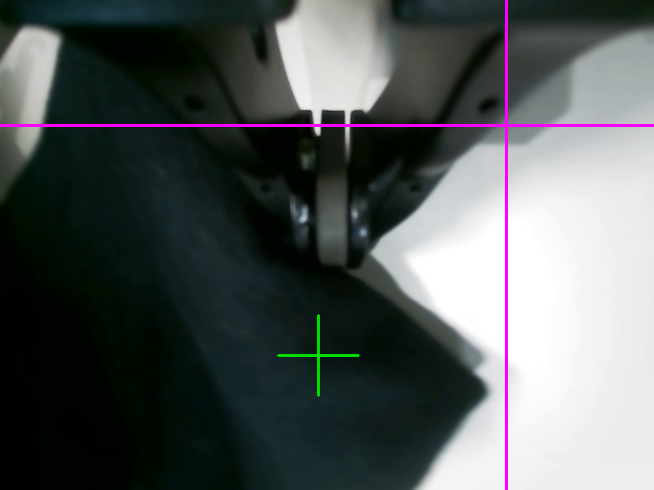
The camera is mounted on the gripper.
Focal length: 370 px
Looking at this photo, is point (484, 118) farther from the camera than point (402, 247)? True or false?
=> false
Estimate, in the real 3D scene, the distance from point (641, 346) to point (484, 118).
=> approximately 8.9cm
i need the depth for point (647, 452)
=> approximately 10.1cm
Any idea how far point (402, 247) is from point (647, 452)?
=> approximately 9.1cm
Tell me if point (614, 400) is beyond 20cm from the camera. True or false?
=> false
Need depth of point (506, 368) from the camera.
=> approximately 11.5cm
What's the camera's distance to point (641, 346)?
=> approximately 10.2cm
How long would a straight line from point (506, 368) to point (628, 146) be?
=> approximately 7.5cm
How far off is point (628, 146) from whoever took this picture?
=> approximately 10.4cm
